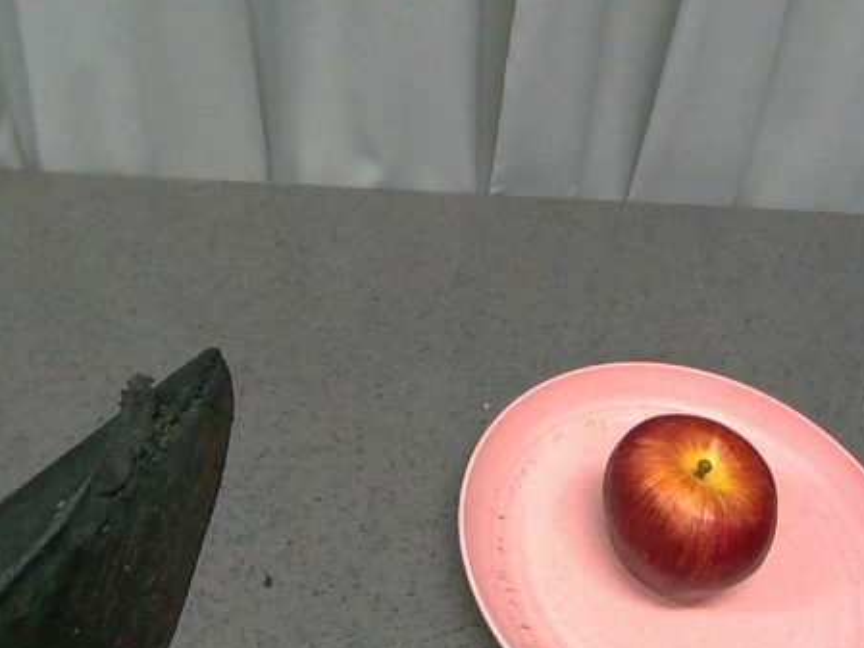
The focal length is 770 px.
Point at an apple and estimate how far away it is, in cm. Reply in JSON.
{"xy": [691, 497], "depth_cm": 33.8}
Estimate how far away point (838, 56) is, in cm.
62.3
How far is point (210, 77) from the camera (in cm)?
63.6
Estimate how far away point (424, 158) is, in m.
0.68
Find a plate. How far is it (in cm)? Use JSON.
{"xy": [828, 612], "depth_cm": 36.8}
